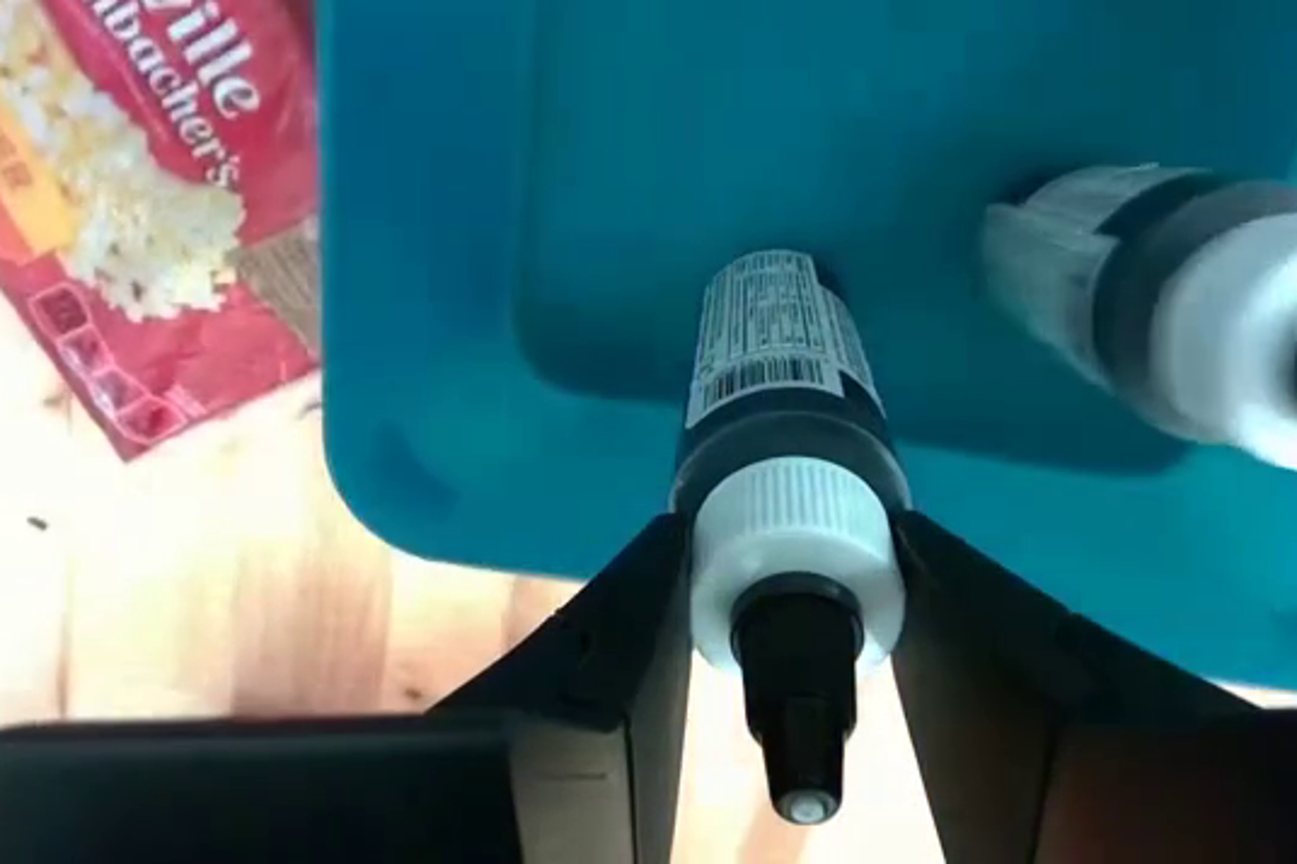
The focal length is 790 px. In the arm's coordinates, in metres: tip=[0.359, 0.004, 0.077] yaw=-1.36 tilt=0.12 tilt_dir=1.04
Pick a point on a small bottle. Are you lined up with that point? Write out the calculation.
Small bottle: pixel (777, 477)
Where the gripper would land: (805, 555)
Gap right in the image ≈ -0.004 m
Gap up in the image ≈ 0.016 m
Image right, in the arm's axes = (cos(yaw), sin(yaw)) = (cos(-1.36), sin(-1.36)) = (0.209, -0.978)
Image up, in the arm's axes = (-sin(yaw), cos(yaw)) = (0.978, 0.209)
Move = gap right × image right + gap up × image up = -0.004 × (0.209, -0.978) + 0.016 × (0.978, 0.209) = (0.015, 0.007) m
Target = tip + move = (0.359, 0.004) + (0.015, 0.007) = (0.374, 0.011) m
Length of the move = √(0.015² + 0.007²) = 0.017 m
Lined up (within 0.02 m)? 0.017 < 0.02, so yes
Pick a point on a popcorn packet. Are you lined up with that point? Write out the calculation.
Popcorn packet: pixel (156, 189)
Where the gripper would land: (805, 555)
Gap right in the image ≈ -0.139 m
Gap up in the image ≈ 0.049 m
Image right, in the arm's axes = (cos(yaw), sin(yaw)) = (cos(-1.36), sin(-1.36)) = (0.209, -0.978)
Image up, in the arm's axes = (-sin(yaw), cos(yaw)) = (0.978, 0.209)
Move = gap right × image right + gap up × image up = -0.139 × (0.209, -0.978) + 0.049 × (0.978, 0.209) = (0.019, 0.146) m
Target = tip + move = (0.359, 0.004) + (0.019, 0.146) = (0.378, 0.150) m
Length of the move = √(0.019² + 0.146²) = 0.147 m
Lined up (within 0.02 m)? 0.147 ≥ 0.02, so no
